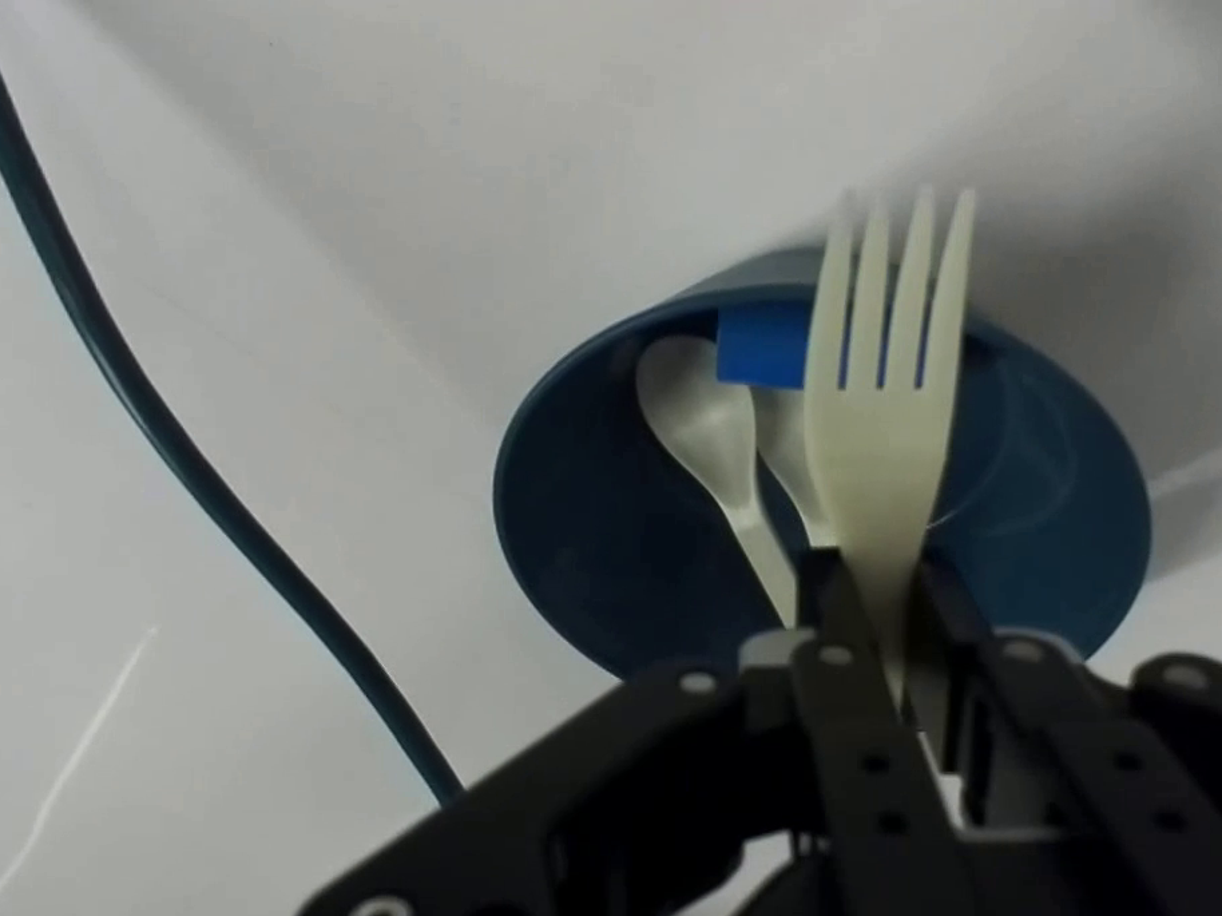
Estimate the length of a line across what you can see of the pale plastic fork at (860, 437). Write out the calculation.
Real size ≈ 2.3 cm
Endpoints: (806, 432), (947, 446)
Size in the image = √((947 − 806)² + (446 − 432)²) = 142 px
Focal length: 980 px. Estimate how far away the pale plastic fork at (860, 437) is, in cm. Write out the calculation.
Depth = focal length × real size / size in the image = 980 × 2.3 / 142 = 15.9 cm
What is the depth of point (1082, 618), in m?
0.271
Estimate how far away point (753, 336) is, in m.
0.257
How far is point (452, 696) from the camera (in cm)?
47.1
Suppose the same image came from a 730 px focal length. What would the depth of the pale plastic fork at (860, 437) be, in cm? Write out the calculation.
Depth = focal length × real size / size in the image = 730 × 2.3 / 142 = 11.8 cm
